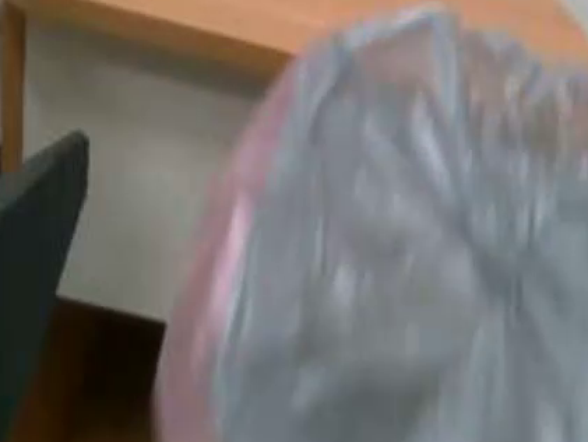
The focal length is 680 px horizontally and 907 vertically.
What's the as-the-crow-flies distance from the surface at <85, 325> to the surface at <204, 126>? No need to be exact. -> 34 cm
Tell me the distance from the viewpoint to the surface at <204, 126>. No need to be exact. -> Approximately 39 cm.
How far is it from the surface at <155, 65> over to the surface at <67, 83>? No need to be exact. -> 5 cm
Is the surface at <18, 274> less than 14 cm from the camera? -> Yes.
From the surface at <127, 217>, how far is the surface at <18, 274>? No need to be exact. -> Approximately 33 cm.
Tell me the distance from the viewpoint to the surface at <85, 325>. No need to be exact. -> I'd estimate 68 cm.
Please tell me the depth of the surface at <155, 65> as seen from the camera. No need to be exact. -> Depth: 38 cm.
